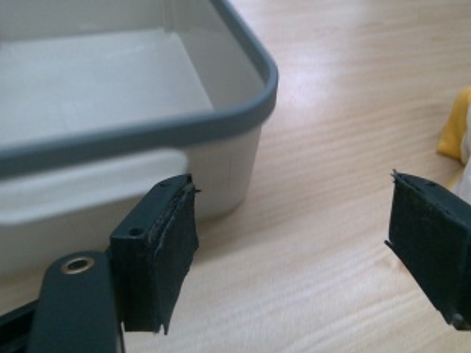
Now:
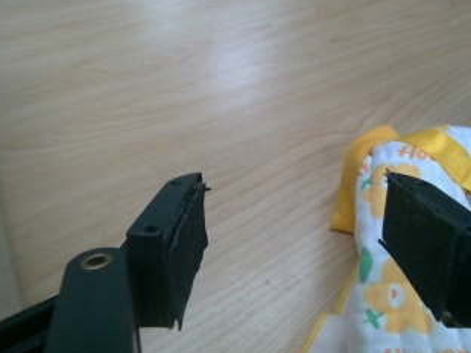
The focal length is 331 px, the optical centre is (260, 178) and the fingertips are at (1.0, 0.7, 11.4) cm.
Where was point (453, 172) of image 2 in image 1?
out of view
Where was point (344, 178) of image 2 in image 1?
[452, 116]
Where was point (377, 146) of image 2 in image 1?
out of view
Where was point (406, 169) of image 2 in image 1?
out of view
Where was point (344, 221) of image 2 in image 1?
[448, 146]
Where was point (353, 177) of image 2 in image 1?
[462, 111]
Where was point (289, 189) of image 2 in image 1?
[399, 127]
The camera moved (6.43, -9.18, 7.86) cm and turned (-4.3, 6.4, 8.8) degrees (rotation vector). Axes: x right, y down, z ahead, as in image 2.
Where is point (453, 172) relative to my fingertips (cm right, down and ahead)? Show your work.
Same point in image 1: out of view, so can't triangulate
Depth ≈ 15.9 cm
Right of the camera = (x − centre x) × depth / focal length = (453 − 260) × 15.9 / 331 = 9.3 cm
Down from the camera = (y − centre y) × depth / focal length = (172 − 178) × 15.9 / 331 = -0.3 cm
Offset = (right, down, depth) − fingertips = (9.3, -0.3, 15.9) − (1.0, 0.7, 11.4) = (8.3, -1.0, 4.5) cm
Would closing now pinch that exact spot? no
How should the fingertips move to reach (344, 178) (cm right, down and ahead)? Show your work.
Same point in image 1: (452, 116)
Lens distortion: small
Without the rotation = (452, 116) rotated by (4.3, -6.4, -8.8) degrees = (396, 69)
Parallax in y = 69 − 178 = -109 px
Pixels from centre = 69 − 178 = -109 px
Depth = (focal length × move down − pixels from centre × move ahead) / parallax = (331 × (-9.18) − (-109) × 7.86) / (-109) = (-3038.58 − (-856.74)) / (-109) = -2181.84 / (-109) = 20.0 cm
Right of the camera = (x − centre x) × depth / focal length = (344 − 260) × 20.0 / 331 = 5.1 cm
Down from the camera = (y − centre y) × depth / focal length = (178 − 178) × 20.0 / 331 = 0.0 cm
Offset = (right, down, depth) − fingertips = (5.1, 0.0, 20.0) − (1.0, 0.7, 11.4) = (4.1, -0.7, 8.6) cm
Would closing now pinch that exact spot? no
